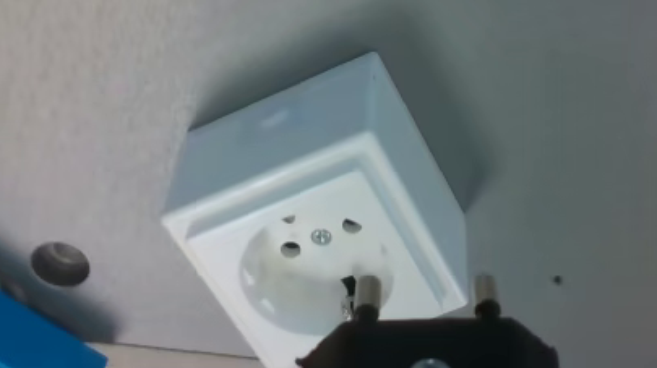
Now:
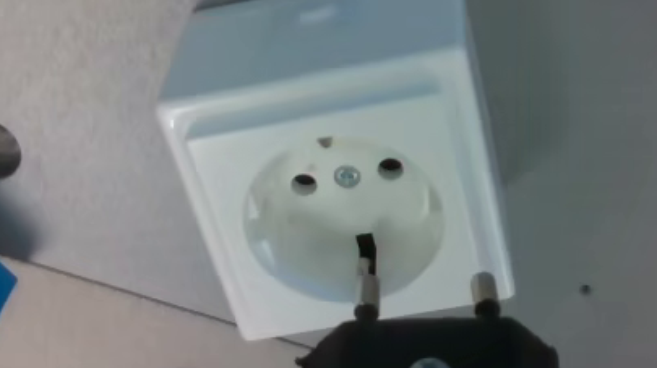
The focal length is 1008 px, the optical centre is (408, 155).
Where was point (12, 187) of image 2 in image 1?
[88, 288]
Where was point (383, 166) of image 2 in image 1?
[346, 224]
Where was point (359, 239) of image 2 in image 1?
[344, 281]
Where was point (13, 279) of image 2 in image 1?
[104, 359]
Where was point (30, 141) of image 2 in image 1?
[92, 252]
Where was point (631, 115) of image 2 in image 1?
[549, 138]
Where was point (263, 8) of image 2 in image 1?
[236, 121]
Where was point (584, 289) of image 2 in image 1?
[557, 279]
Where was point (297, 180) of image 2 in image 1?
[286, 247]
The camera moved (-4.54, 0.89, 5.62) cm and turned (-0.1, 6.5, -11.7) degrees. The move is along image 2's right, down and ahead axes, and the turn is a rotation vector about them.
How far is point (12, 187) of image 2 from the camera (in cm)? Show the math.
Match in image 1: (88, 288)
Lens distortion: small
Corrected for the turn = (88, 288) rotated by (0.1, -6.5, 11.7) degrees = (-64, 210)
Shift in x = -64 − 12 = -76 px
Pixels from centre = -64 − 408 = -472 px
Depth = (focal length × move right − pixels from centre × move ahead) ÷ shift = (1008 × (-4.54) − (-472) × 5.62) ÷ (-76) = (-4576.32 − (-2652.64)) ÷ (-76) = -1923.68 ÷ (-76) = 25.3 cm
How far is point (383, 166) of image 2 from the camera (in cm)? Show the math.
Match in image 1: (346, 224)
Lens distortion: small
Corrected for the turn = (346, 224) rotated by (0.1, -6.5, 11.7) degrees = (218, 197)
Shift in x = 218 − 383 = -165 px
Pixels from centre = 218 − 408 = -190 px
Depth = (focal length × move right − pixels from centre × move ahead) ÷ shift = (1008 × (-4.54) − (-190) × 5.62) ÷ (-165) = (-4576.32 − (-1067.8)) ÷ (-165) = -3508.52 ÷ (-165) = 21.3 cm
